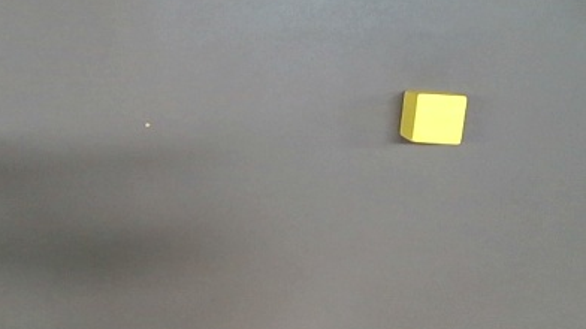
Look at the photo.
To grasp the block itself at pixel (434, 115), what opening width is needed in metres? Number only. 0.060
